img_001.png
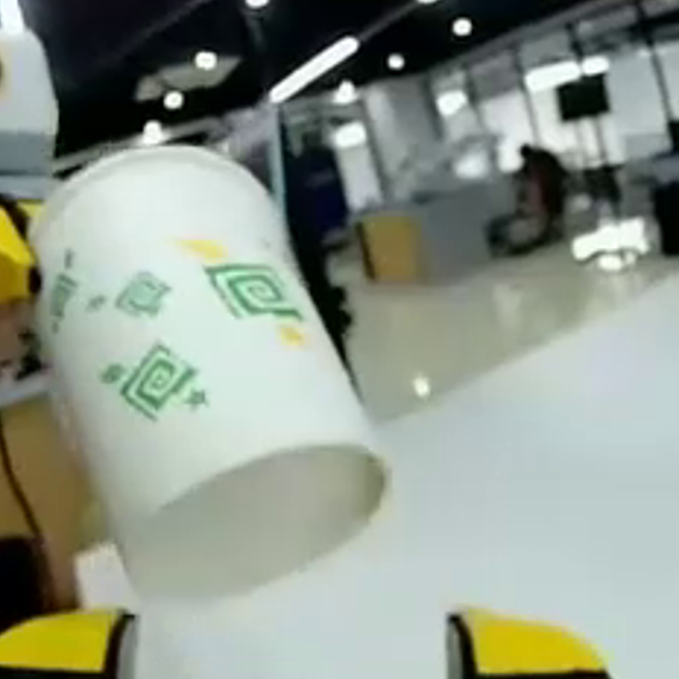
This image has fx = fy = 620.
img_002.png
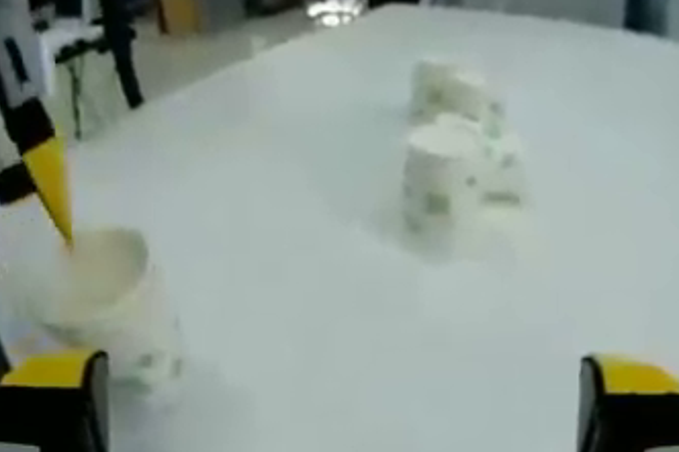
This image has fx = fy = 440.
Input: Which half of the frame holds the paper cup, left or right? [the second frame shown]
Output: right
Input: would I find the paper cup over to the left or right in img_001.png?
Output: left
